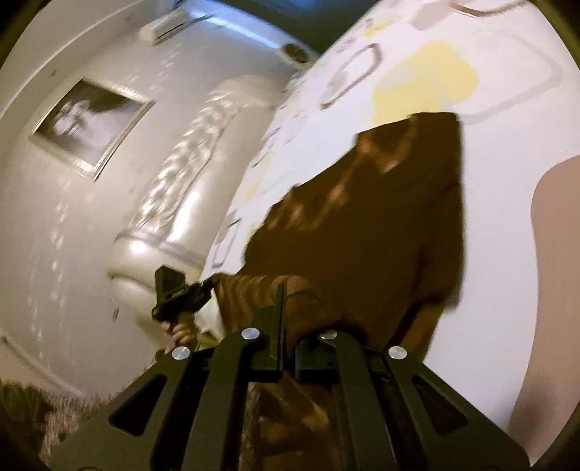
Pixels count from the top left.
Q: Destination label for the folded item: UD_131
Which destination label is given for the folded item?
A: UD_131
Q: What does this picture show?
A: A close-up, distorted view past a gripper shows a piece of clothing lying on a patterned sheet.
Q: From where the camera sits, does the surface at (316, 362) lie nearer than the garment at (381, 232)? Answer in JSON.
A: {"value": true}
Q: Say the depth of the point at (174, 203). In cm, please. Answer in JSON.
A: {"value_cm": 115.3}
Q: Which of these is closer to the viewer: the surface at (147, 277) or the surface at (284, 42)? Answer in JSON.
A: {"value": "surface at (147, 277)"}
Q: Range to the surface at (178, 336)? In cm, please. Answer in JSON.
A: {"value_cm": 36.6}
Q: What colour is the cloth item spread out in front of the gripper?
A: The cloth item is dark brown.
